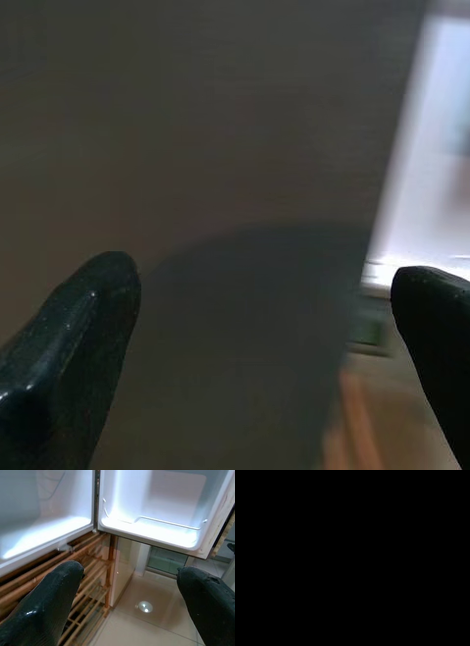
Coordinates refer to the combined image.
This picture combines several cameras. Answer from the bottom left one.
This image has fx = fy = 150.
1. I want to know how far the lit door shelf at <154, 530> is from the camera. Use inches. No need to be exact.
about 20 in
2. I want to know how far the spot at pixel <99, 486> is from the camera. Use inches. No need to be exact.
about 20 in
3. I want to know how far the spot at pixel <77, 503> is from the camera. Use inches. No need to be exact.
about 22 in
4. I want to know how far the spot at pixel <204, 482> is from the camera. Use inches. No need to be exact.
about 17 in
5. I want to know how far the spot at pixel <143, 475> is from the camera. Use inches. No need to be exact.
about 19 in
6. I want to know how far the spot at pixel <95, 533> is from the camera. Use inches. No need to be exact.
about 22 in
